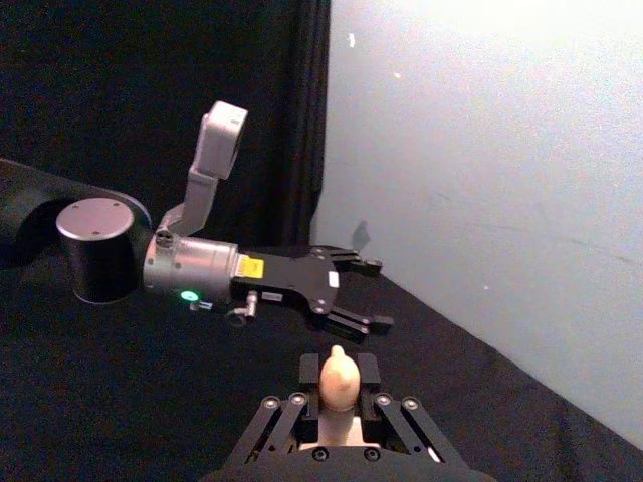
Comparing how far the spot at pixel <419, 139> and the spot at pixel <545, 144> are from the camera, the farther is the spot at pixel <419, 139>.
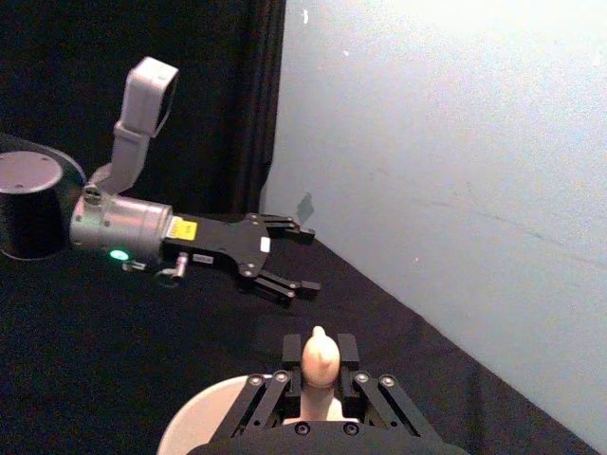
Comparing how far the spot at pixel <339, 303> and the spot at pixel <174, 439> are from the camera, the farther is the spot at pixel <339, 303>.
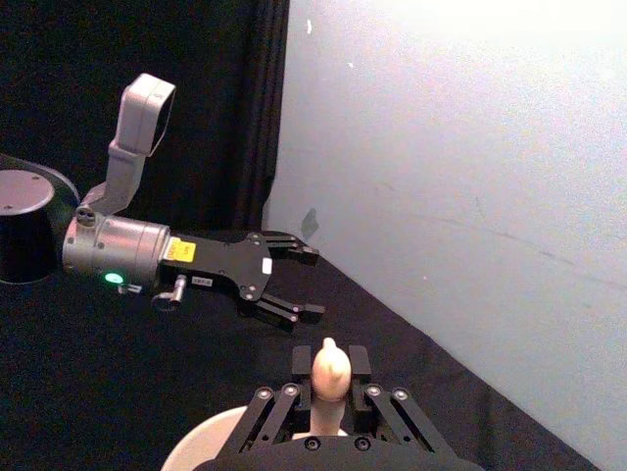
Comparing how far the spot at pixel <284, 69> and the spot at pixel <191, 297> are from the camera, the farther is the spot at pixel <284, 69>.
